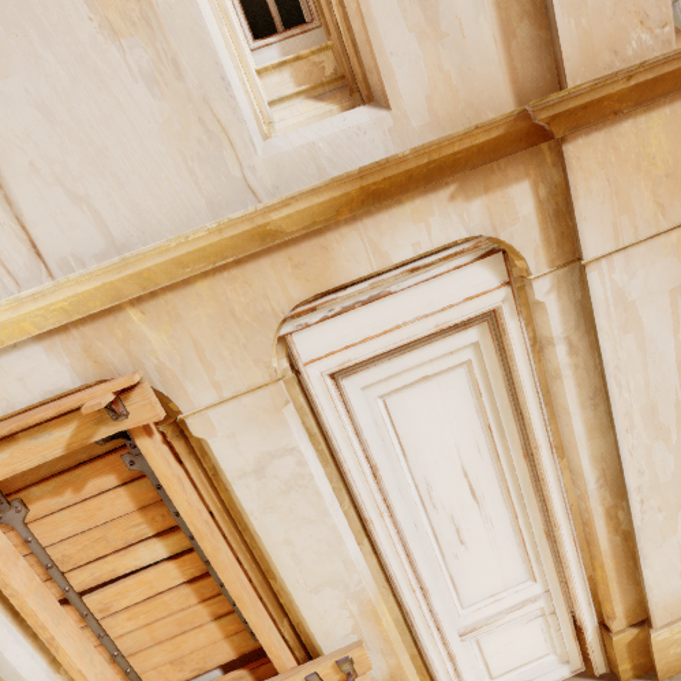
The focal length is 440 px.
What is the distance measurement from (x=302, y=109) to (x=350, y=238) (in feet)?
2.76

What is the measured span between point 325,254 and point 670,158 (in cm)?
207

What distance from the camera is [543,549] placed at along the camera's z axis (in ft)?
11.2

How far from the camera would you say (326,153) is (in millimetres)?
2494

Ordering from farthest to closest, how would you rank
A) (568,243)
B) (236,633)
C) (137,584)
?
(236,633), (137,584), (568,243)

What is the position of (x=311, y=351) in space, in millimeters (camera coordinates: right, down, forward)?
(-165, 69, 2700)

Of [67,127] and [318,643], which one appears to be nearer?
[67,127]

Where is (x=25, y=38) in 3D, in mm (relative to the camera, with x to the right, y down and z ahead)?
(-1507, -1452, 2235)

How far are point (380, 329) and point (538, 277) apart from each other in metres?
1.03

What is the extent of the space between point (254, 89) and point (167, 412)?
1986mm

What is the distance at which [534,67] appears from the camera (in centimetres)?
248

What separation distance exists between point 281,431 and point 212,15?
2.30m

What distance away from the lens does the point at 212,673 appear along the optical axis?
3.61m

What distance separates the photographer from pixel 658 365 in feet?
9.09

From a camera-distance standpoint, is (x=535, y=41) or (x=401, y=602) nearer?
(x=535, y=41)

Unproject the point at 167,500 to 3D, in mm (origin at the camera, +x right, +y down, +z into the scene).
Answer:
(-1131, 1057, 2960)

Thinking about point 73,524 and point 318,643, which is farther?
point 318,643

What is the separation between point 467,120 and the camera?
2.52 metres

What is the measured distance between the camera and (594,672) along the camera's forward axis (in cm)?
377

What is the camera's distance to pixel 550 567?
11.4 feet

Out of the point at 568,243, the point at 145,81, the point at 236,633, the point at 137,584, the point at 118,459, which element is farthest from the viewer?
the point at 236,633

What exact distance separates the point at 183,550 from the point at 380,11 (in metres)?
3.69

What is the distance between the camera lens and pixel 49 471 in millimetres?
2850
